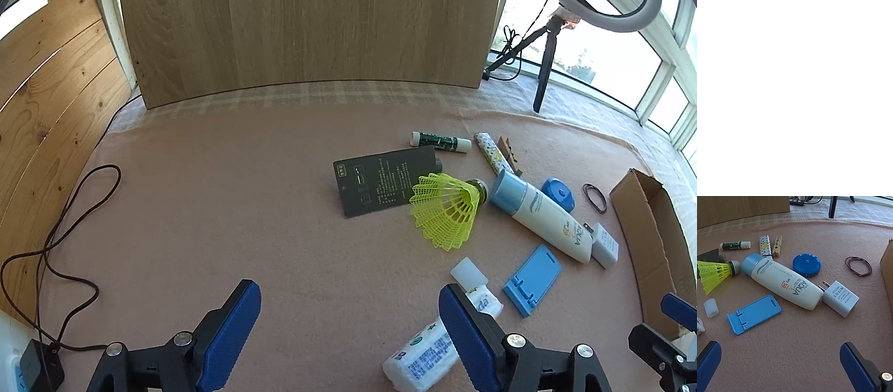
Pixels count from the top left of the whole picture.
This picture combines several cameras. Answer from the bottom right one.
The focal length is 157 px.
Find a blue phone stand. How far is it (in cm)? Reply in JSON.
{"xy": [753, 314], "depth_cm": 23.1}
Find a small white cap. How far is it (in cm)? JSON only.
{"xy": [710, 308], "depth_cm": 23.6}
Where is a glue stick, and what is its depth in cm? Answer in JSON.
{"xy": [735, 245], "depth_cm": 31.0}
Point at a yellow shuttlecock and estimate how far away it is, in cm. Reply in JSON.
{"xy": [713, 273], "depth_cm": 24.0}
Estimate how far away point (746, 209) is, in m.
0.383
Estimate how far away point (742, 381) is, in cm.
18.3
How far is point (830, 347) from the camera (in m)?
0.198
